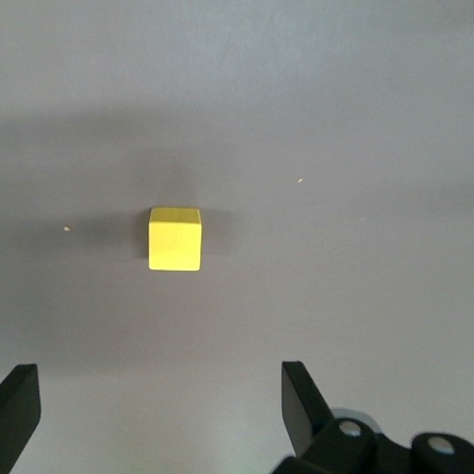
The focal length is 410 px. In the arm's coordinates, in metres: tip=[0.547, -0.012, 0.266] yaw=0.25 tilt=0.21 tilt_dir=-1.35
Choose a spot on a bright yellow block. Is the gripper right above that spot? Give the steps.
Bright yellow block: pixel (175, 226)
Spot straight below the gripper: (176, 193)
Error right in the image: about -0.001 m
Error up in the image: about -0.018 m
Image right, in the arm's axes = (cos(yaw), sin(yaw)) = (cos(0.25), sin(0.25)) = (0.969, 0.247)
Image up, in the arm's axes = (-sin(yaw), cos(yaw)) = (-0.247, 0.969)
Move = error right * image right + error up * image up = -0.001 * (0.969, 0.247) + (-0.018) * (-0.247, 0.969) = (0.003, -0.018) m
New position = tip + move = (0.547, -0.012) + (0.003, -0.018) = (0.550, -0.030) m
Length of the move = sqrt(0.003^2 + (-0.018)^2) = 0.018 m
Lined up (within 0.02 m)? 0.018 < 0.02, so yes
